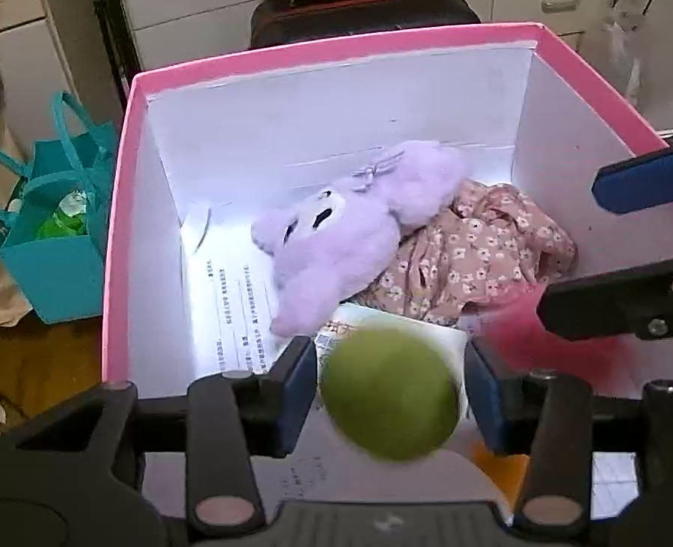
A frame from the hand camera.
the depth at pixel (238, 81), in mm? 241 mm
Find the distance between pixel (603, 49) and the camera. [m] 1.068 m
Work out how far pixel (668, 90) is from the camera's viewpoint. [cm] 100.7 cm
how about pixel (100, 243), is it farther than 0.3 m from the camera Yep
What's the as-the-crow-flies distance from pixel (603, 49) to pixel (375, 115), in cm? 106.6 cm
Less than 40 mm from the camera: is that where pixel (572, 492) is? Nope
